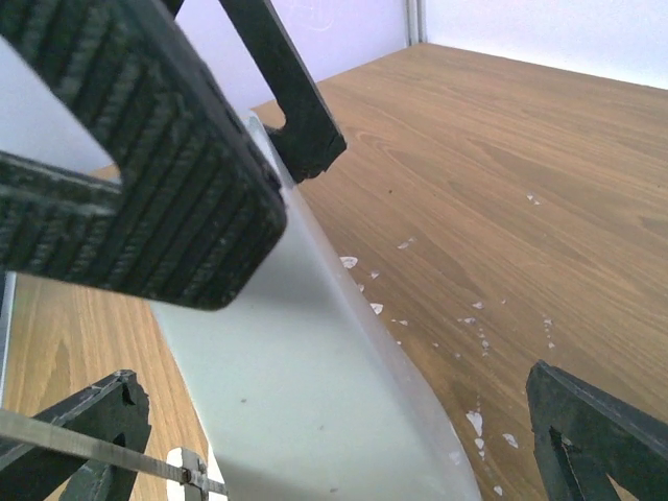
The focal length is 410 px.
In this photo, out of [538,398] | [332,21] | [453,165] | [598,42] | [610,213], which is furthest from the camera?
[332,21]

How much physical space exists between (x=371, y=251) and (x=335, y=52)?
0.534 meters

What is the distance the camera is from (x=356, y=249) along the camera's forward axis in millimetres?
348

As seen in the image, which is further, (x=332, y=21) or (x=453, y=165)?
(x=332, y=21)

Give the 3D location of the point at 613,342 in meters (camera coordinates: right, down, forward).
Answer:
(0.166, 0.054, 0.242)

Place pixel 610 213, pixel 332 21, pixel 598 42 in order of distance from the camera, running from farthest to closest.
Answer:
pixel 332 21, pixel 598 42, pixel 610 213

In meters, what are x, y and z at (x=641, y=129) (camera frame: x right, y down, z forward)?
(0.307, -0.123, 0.405)

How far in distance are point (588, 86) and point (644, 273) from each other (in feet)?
1.077

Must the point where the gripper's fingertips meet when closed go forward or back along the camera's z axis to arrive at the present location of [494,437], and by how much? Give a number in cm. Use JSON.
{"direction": "forward", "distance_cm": 11.9}

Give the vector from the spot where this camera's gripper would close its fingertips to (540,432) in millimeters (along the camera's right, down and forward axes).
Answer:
(44, 7, -7)

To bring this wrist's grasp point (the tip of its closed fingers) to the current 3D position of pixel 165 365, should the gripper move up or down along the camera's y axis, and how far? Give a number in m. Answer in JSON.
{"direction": "down", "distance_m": 0.049}

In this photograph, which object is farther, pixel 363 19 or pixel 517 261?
pixel 363 19

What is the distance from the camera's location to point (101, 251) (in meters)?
0.041

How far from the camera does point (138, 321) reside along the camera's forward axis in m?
0.331

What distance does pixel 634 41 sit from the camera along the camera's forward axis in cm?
48.5

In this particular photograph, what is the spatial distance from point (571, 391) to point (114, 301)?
0.370m

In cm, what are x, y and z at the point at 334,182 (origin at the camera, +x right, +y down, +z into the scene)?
(-0.1, -7.5, 43.7)

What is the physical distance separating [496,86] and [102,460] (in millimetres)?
600

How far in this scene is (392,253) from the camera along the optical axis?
33.7cm

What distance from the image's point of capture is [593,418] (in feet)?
0.231

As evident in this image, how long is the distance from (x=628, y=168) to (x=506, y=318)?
21.3 centimetres

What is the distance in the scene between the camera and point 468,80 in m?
0.578

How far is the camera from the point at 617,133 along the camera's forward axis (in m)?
0.409

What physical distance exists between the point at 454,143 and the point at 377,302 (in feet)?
0.789

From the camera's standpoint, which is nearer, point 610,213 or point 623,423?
point 623,423

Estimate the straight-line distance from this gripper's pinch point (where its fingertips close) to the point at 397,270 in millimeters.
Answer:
231

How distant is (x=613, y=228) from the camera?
312 mm
